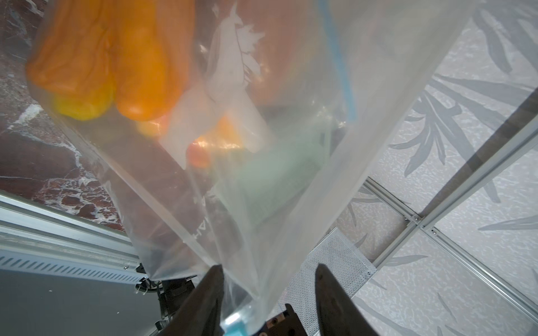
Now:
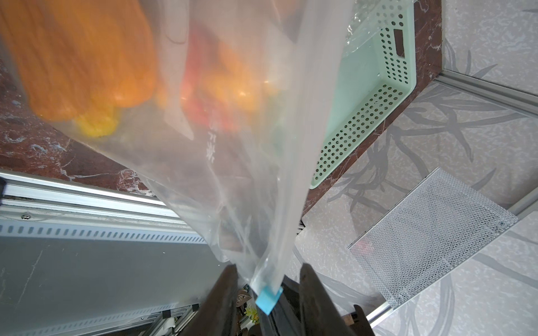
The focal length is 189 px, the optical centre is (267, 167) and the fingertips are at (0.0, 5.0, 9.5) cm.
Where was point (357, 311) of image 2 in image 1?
[287, 309]
